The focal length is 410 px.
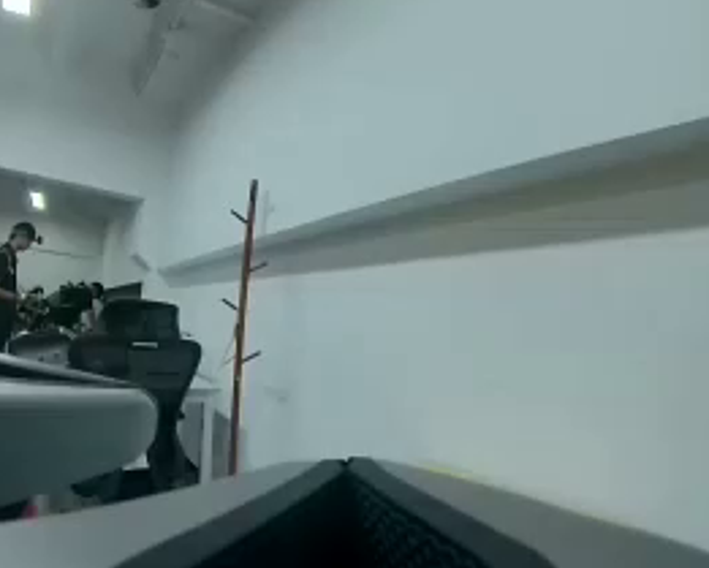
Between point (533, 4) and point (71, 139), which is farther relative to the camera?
point (71, 139)

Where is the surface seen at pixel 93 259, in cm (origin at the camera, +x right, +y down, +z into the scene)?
(-386.4, -32.6, 544.0)

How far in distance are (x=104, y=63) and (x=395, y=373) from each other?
12.376ft

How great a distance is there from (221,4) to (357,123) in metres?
1.766

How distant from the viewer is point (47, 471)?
0.091m

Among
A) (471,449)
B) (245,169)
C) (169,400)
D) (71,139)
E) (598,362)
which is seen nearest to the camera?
(598,362)

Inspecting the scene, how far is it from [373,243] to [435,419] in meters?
0.619

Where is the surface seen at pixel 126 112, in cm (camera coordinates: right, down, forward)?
(-212.6, -157.4, 331.1)

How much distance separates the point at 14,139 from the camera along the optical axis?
2737mm

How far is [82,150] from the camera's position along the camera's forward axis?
10.146 ft

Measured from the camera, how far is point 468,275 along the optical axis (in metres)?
1.085

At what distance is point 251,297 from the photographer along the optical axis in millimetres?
2097

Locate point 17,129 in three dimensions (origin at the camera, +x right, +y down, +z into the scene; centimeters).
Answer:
(-288.4, -128.8, 275.0)

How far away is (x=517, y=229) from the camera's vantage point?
0.982 m

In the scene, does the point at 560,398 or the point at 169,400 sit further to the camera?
the point at 169,400

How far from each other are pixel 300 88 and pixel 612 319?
1497 mm

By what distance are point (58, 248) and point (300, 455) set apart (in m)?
5.620

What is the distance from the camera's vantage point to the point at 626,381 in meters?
0.740

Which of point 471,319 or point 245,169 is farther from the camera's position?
point 245,169

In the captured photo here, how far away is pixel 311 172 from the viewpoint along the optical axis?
1.488 m

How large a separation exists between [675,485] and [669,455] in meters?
0.060

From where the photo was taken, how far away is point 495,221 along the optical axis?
103.4 centimetres

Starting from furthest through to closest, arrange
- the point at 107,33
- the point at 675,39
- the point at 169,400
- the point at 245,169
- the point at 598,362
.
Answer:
1. the point at 107,33
2. the point at 245,169
3. the point at 169,400
4. the point at 598,362
5. the point at 675,39
